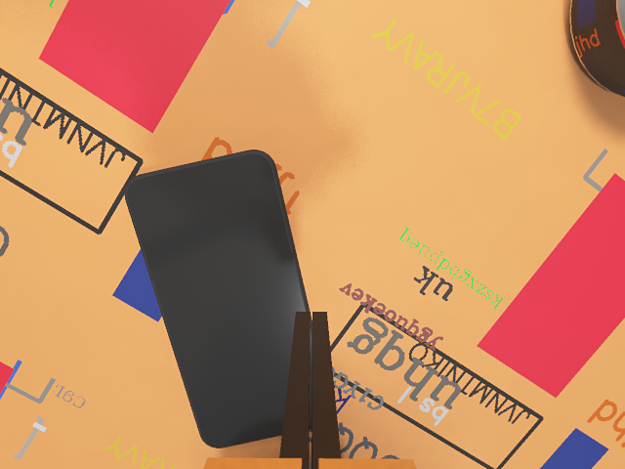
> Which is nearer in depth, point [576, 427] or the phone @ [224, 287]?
the phone @ [224, 287]
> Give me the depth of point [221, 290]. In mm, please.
about 191 mm
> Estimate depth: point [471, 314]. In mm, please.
about 207 mm
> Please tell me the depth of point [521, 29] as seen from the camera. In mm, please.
about 180 mm
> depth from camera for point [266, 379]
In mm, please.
about 201 mm
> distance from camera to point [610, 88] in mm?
about 180 mm
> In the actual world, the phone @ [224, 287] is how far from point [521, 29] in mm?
about 192 mm
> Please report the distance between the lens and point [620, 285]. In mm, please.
about 207 mm
